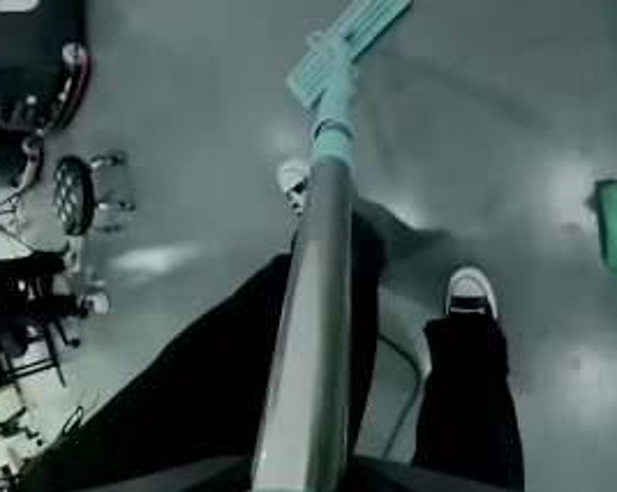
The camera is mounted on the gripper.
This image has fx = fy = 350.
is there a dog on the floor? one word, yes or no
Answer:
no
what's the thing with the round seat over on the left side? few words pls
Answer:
a small stool on casters
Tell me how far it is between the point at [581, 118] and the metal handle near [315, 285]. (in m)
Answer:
0.74 metres.
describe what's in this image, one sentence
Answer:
A view looking down a metal pole with a teal slotted head on a shiny grey floor, with someone's dark-trousered legs and sneakers below and a stool and other people's feet off to the left.
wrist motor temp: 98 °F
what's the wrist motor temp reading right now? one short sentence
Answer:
The wrist motor temp is 98 °F.
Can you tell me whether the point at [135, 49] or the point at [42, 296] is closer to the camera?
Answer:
The point at [135, 49].
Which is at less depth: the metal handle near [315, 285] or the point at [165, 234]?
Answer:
The metal handle near [315, 285].
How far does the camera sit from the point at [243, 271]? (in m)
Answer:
1.09 metres.
